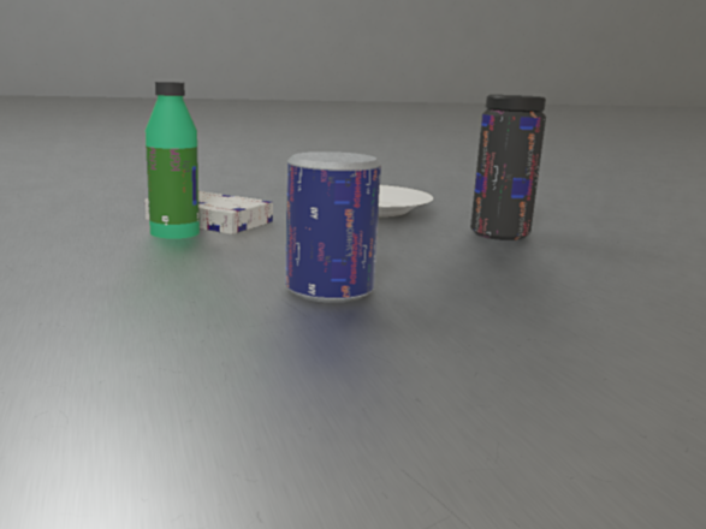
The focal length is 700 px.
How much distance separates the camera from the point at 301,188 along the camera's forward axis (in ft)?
1.756

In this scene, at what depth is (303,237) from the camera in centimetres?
54.3

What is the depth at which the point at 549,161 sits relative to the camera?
1505 mm

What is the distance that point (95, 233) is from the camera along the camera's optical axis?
73.7 centimetres

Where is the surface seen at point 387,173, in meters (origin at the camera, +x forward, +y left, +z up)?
(1.249, -0.061, 0.159)

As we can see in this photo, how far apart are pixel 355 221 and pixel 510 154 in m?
0.288

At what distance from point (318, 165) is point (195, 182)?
25.2 centimetres

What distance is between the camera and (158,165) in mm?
712

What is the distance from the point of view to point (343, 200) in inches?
20.86

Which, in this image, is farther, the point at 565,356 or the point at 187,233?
the point at 187,233

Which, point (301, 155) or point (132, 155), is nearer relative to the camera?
point (301, 155)

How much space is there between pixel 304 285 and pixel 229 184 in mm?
561

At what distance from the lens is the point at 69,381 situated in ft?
1.295

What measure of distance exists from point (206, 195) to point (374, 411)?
527 mm

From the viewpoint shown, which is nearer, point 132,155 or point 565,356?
point 565,356

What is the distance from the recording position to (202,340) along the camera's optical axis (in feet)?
1.525

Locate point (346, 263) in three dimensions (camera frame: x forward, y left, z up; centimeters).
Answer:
(54.5, 0.5, 0.0)
